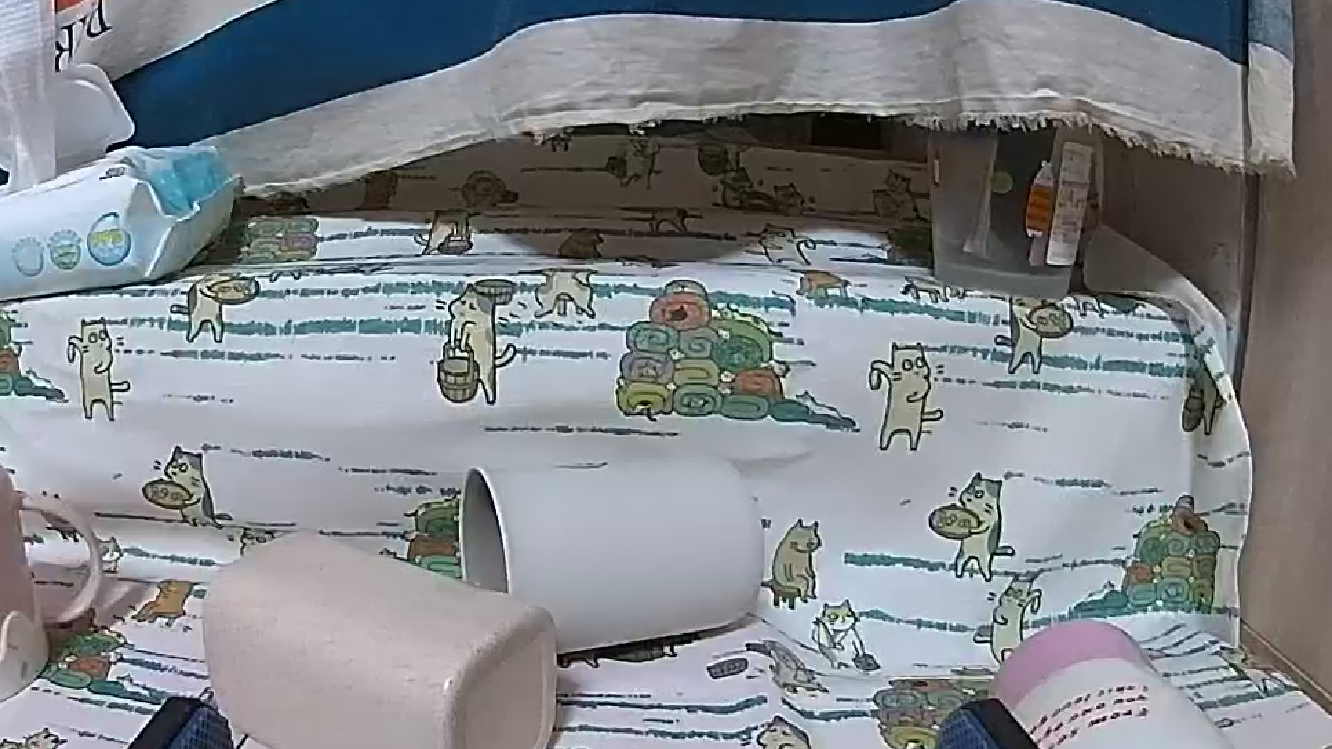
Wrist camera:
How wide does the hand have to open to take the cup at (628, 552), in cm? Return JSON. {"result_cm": 7.1}
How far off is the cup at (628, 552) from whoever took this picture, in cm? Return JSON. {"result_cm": 32.0}
